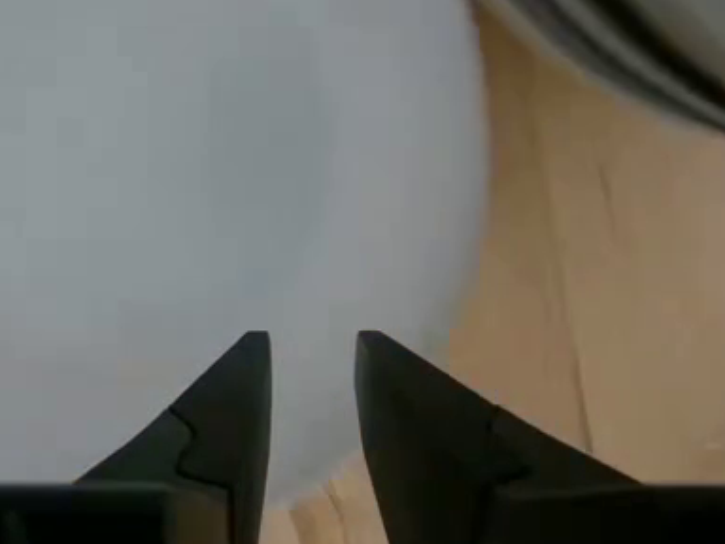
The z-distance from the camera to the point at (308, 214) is 7 in.
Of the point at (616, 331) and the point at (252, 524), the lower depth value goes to the point at (252, 524).
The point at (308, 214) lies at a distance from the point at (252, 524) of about 4 in.
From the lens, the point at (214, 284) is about 7 in away.
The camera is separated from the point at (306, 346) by 7 in.
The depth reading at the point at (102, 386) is 7 in.
